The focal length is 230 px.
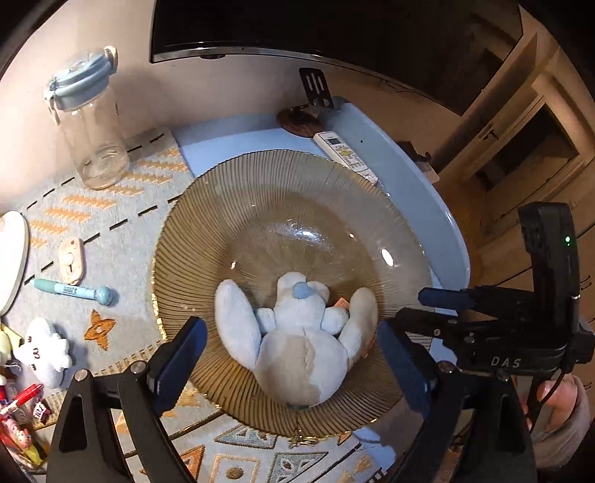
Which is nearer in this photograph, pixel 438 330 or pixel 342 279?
pixel 438 330

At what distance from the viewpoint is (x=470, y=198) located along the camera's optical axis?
2.239 m

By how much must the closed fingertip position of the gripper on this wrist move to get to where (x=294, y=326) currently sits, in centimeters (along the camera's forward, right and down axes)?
(4.7, 0.2, 2.2)

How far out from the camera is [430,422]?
0.043m

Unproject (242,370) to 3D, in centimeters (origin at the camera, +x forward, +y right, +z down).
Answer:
(16.2, -3.9, 9.1)

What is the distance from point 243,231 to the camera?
0.242 metres

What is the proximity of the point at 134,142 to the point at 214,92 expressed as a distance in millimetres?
144

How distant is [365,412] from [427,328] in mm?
85

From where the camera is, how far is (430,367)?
0.221 feet

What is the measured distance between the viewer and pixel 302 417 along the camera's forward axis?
138 millimetres

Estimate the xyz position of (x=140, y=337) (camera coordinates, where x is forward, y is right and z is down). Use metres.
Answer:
(0.174, -0.144, 0.078)

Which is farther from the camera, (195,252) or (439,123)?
(439,123)

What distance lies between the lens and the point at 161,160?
0.845 feet

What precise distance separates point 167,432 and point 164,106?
0.406m

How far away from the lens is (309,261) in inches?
10.32

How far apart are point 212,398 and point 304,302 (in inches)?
4.30

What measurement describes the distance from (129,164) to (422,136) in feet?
3.626

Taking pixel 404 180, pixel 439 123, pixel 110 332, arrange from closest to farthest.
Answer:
pixel 110 332 → pixel 404 180 → pixel 439 123

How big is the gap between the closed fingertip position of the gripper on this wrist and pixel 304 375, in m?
0.049

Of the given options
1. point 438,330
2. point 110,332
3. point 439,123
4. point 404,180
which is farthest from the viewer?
point 439,123

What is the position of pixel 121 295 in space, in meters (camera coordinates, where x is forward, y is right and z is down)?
(0.182, -0.172, 0.040)

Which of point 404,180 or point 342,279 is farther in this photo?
point 404,180

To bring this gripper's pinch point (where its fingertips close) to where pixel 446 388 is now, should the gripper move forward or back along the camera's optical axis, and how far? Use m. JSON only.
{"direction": "back", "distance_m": 0.075}

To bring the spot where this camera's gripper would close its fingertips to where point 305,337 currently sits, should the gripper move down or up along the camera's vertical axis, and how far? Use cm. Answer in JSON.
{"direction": "down", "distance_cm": 2.6}

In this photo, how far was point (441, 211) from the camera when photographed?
0.288 m

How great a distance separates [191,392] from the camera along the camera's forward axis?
16.9cm

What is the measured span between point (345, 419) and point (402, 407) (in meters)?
0.145
